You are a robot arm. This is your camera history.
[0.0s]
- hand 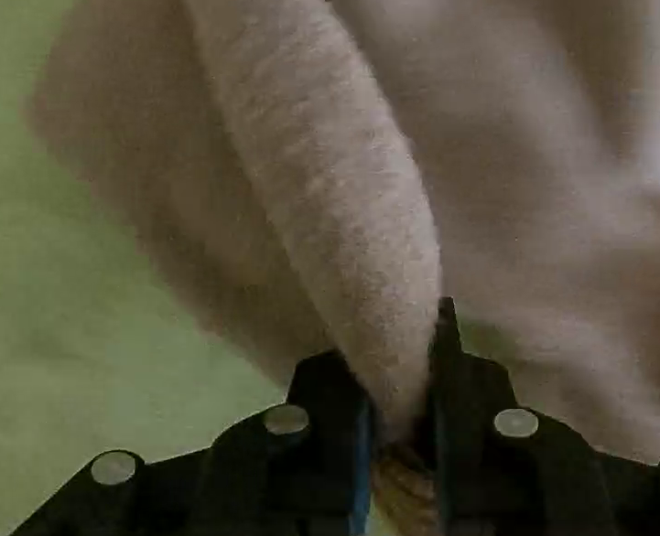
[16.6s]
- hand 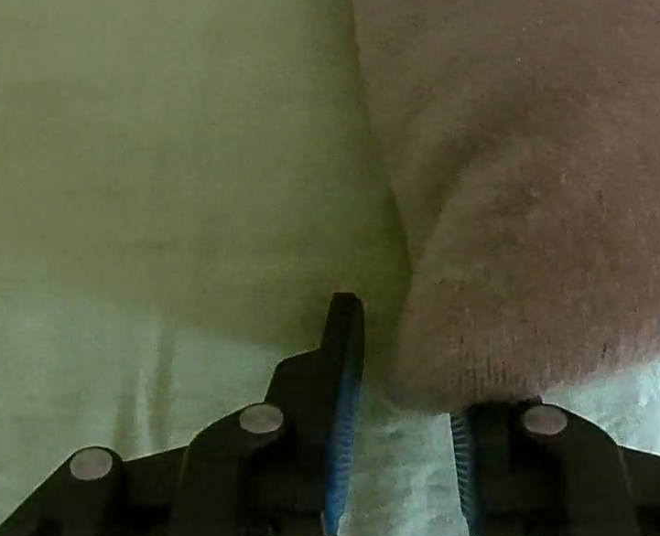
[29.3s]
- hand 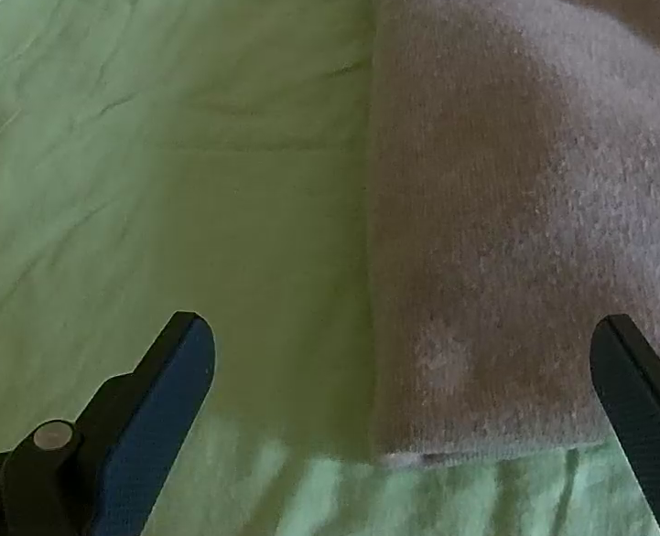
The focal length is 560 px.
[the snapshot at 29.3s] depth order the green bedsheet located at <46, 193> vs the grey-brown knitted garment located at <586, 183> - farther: green bedsheet
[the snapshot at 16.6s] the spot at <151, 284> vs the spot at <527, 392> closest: spot at <527, 392>
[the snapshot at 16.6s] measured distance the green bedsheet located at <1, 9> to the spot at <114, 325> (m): 0.08
